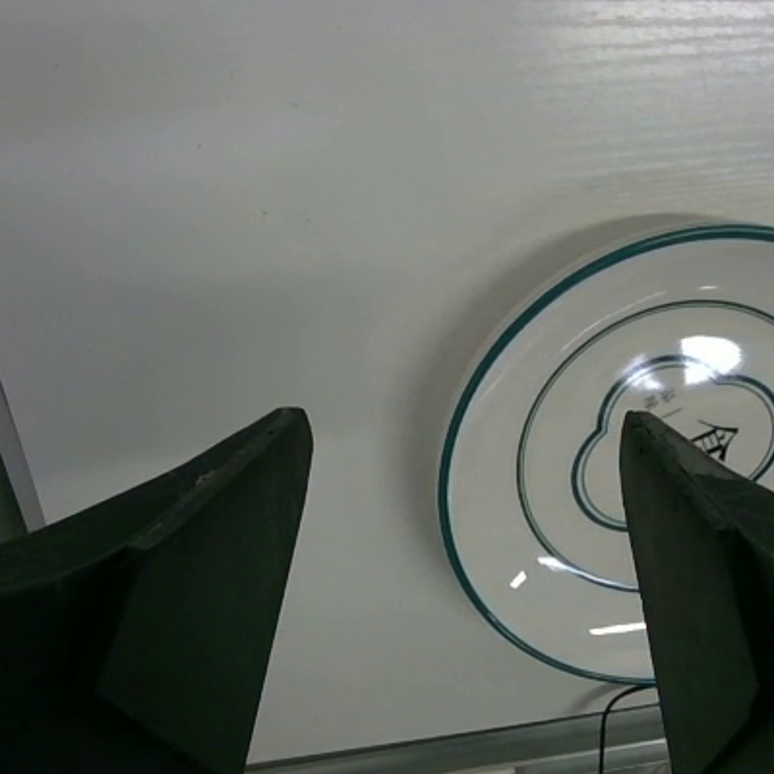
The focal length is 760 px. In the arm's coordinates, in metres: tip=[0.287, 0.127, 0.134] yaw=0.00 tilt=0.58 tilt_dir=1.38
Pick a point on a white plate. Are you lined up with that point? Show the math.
White plate: pixel (753, 335)
Spot straight below the gripper: (431, 278)
Gap right in the image ≈ 0.119 m
Gap up in the image ≈ -0.026 m
Image right, in the arm's axes = (cos(yaw), sin(yaw)) = (cos(0.00), sin(0.00)) = (1.000, 0.000)
Image up, in the arm's axes = (-sin(yaw), cos(yaw)) = (0.000, 1.000)
Move = gap right × image right + gap up × image up = 0.119 × (1.000, 0.000) + (-0.026) × (0.000, 1.000) = (0.119, -0.026) m
New position = tip + move = (0.287, 0.127) + (0.119, -0.026) = (0.406, 0.101) m
Length of the move = √(0.119² + (-0.026)²) = 0.122 m
Lined up (within 0.02 m)? 0.122 ≥ 0.02, so no
